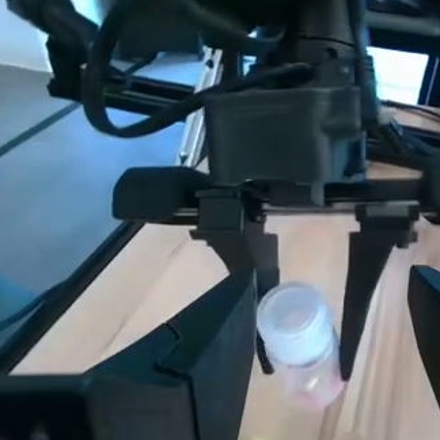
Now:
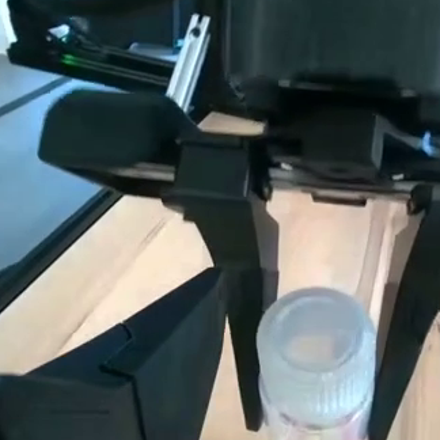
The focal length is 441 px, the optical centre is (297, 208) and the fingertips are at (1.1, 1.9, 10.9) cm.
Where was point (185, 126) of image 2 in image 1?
[199, 185]
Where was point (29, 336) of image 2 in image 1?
[82, 338]
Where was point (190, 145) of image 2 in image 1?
[204, 198]
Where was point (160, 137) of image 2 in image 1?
[185, 190]
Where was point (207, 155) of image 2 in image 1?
[215, 203]
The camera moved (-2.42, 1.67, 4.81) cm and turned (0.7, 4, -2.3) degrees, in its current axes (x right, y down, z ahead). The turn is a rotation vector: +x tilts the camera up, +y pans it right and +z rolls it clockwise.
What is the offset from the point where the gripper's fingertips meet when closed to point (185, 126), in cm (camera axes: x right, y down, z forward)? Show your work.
Match in image 1: (199, 185)
Lens distortion: small
Without the rotation = (199, 185) rotated by (-0.7, -4, 2.3) degrees = (167, 185)
Parallax in y = 185 − 126 = 59 px
Pixels from centre = 185 − 208 = -23 px
Depth = (focal length × move down − pixels from centre × move ahead) ÷ parallax = (441 × 1.67 − (-23) × 4.81) ÷ 59 = (736.47 − (-110.63)) ÷ 59 = 847.1 ÷ 59 = 14.4 cm
Right of the camera = (x − centre x) × depth ÷ focal length = (185 − 297) × 14.4 ÷ 441 = -3.7 cm
Down from the camera = (y − centre y) × depth ÷ focal length = (126 − 208) × 14.4 ÷ 441 = -2.7 cm
Offset = (right, down, depth) − fingertips = (-3.7, -2.7, 14.4) − (1.1, 1.9, 10.9) = (-4.8, -4.6, 3.5) cm
Between the fingers? no
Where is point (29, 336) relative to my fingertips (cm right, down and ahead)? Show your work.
Match in image 1: (82, 338)
Lens distortion: small
Without the rotation = (82, 338) rotated by (-0.7, -4, 2.3) degrees = (36, 339)
Parallax in x = 36 − 29 = 7 px, too small to triangulate
Depth ≈ 26.7 cm
Right of the camera ≈ -16.4 cm
Down from the camera ≈ 7.8 cm
Offset = (right, down, depth) − fingertips = (-16.4, 7.8, 26.7) − (1.1, 1.9, 10.9) = (-17.5, 5.9, 15.8) cm
Between the fingers? no
